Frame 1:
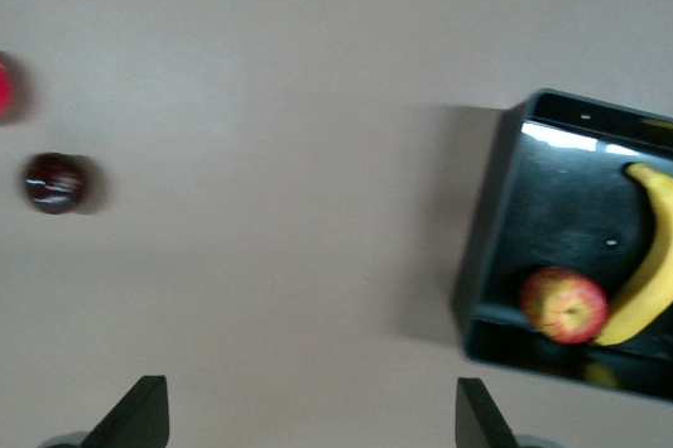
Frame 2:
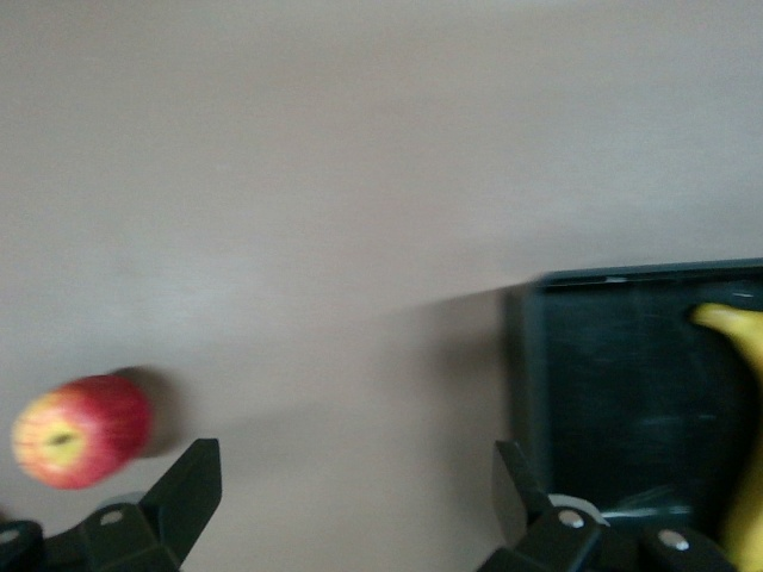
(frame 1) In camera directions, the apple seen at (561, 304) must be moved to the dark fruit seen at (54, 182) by 48 centimetres to the left, 11 centimetres up and 1 centimetre forward.
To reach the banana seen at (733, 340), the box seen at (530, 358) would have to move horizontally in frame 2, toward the right.
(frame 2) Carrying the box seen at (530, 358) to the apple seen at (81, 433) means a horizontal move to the left in the frame.
